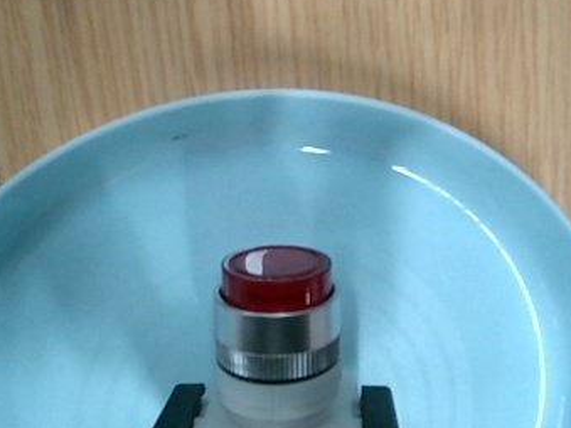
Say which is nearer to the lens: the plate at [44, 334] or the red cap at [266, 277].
The red cap is nearer.
